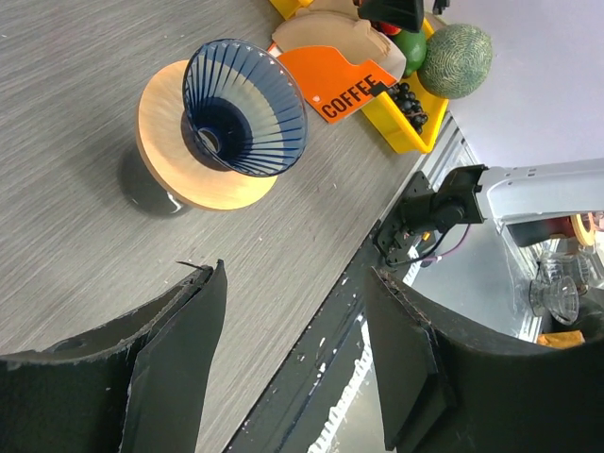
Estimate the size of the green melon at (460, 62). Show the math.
Actual size ≈ 10.7 cm
Endpoints: (426, 51), (488, 71)
Apparent size = √((488 − 426)² + (71 − 51)²) = 65 px
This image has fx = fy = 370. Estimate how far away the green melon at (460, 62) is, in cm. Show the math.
Distance = focal length × actual size ÷ apparent size = 370 × 10.7 ÷ 65 = 60.9 cm
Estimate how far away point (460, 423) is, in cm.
6.8
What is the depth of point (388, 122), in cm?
60.7
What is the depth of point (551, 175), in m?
0.456
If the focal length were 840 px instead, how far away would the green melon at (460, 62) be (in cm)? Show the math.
Distance = focal length × actual size ÷ apparent size = 840 × 10.7 ÷ 65 = 138.3 cm
